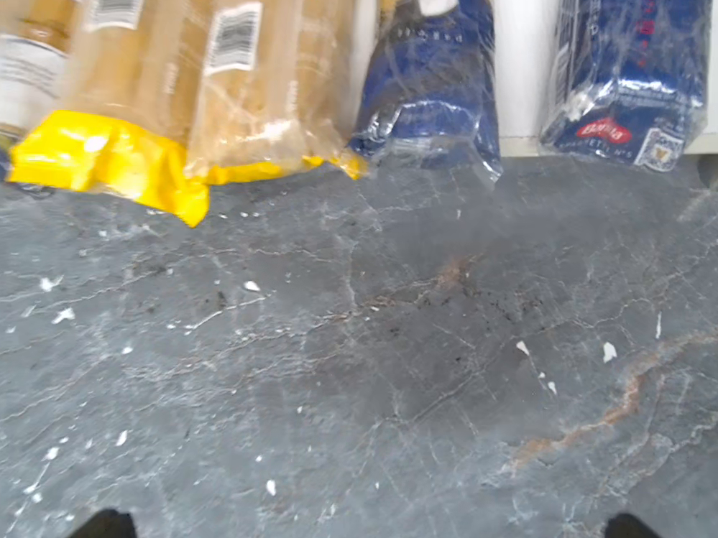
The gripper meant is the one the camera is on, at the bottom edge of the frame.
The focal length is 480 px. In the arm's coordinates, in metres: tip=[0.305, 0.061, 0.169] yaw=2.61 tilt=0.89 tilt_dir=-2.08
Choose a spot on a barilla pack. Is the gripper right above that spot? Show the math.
Barilla pack: pixel (629, 80)
Going straight down, the gripper lands at: (373, 508)
Offset right in the picture ≈ 0.110 m
Offset up in the picture ≈ 0.155 m
Picture right, in the arm's axes = (cos(yaw), sin(yaw)) = (cos(2.61), sin(2.61)) = (-0.862, 0.507)
Picture up, in the arm's axes = (-sin(yaw), cos(yaw)) = (-0.507, -0.862)
Move = offset right · picture right + offset up · picture up = 0.110 · (-0.862, 0.507) + 0.155 · (-0.507, -0.862) = (-0.173, -0.078) m
Goal = tip + move = (0.305, 0.061) + (-0.173, -0.078) = (0.132, -0.017) m
Distance to move = √((-0.173)² + (-0.078)²) = 0.190 m
Lined up (within 0.02 m)? 0.190 ≥ 0.02, so no
